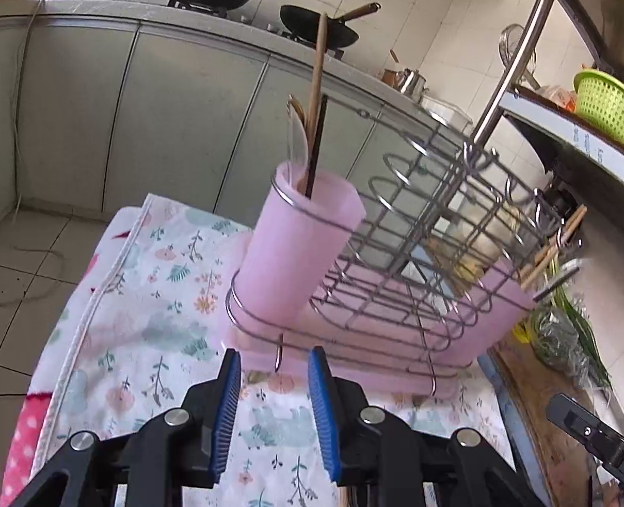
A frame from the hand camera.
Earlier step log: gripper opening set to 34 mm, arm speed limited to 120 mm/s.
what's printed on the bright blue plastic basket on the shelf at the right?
The plastic basket on the right shelf is green, not blue, and I can't see any print on it.

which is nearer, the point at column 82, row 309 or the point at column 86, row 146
the point at column 82, row 309

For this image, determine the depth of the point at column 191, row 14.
25.0 inches

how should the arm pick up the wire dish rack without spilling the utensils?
Grip the wire frame firmly, lift slowly, keep it level

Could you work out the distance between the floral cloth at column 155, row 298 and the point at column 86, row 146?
33.5 inches

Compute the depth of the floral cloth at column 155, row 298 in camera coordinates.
10.3 inches

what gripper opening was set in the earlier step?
34 mm

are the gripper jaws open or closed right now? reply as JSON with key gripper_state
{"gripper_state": "open"}

